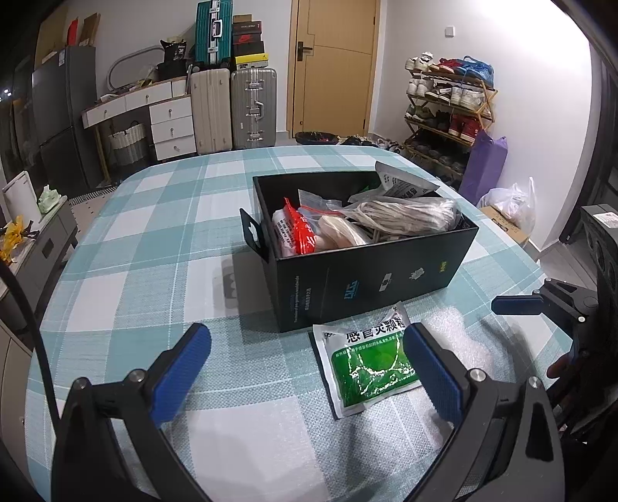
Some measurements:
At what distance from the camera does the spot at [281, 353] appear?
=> 158 millimeters
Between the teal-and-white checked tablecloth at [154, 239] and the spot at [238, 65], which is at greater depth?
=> the spot at [238, 65]
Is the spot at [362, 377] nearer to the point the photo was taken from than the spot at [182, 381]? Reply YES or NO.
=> NO
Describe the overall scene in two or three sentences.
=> A table with a checked cloth stands in a room, holding an open black box filled with packaged items and a green-and-white packet beside it. Dark gripper jaws with blue pads reach in from the bottom edge, and another similar device is at the right. Behind the table are suitcases, a white desk with drawers, a wooden door and a rack of shoes.
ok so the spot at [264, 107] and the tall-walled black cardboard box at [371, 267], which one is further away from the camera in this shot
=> the spot at [264, 107]
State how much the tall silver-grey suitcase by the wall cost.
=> Can't tell from the photo.
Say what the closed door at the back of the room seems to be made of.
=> It seems to be made of wood.
